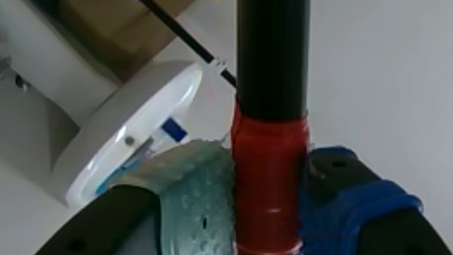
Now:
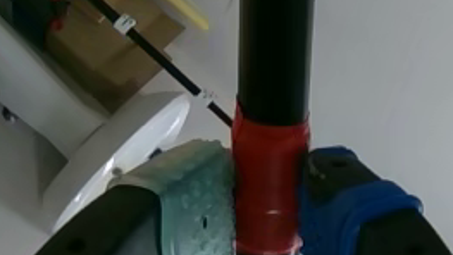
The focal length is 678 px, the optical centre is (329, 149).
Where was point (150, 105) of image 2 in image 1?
[163, 74]
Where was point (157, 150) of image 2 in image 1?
[169, 122]
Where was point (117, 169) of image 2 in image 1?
[130, 138]
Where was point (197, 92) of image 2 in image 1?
[210, 59]
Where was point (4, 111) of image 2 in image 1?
[17, 78]
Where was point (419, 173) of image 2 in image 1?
[432, 145]
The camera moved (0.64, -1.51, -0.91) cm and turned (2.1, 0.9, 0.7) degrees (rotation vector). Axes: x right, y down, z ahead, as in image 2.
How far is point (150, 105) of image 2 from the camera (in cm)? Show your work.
Match in image 1: (163, 74)
Lens distortion: small
Corrected for the turn = (163, 74) rotated by (-2.1, -0.9, -0.7) degrees = (151, 101)
Parallax in y = 101 − 105 = -4 px, too small to triangulate
Estimated depth ≈ 211.2 cm
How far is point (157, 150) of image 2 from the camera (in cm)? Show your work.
Match in image 1: (169, 122)
Lens distortion: small
Corrected for the turn = (169, 122) rotated by (-2.1, -0.9, -0.7) degrees = (158, 149)
Parallax in x = 158 − 157 = 1 px, too small to triangulate
Estimated depth ≈ 235.4 cm
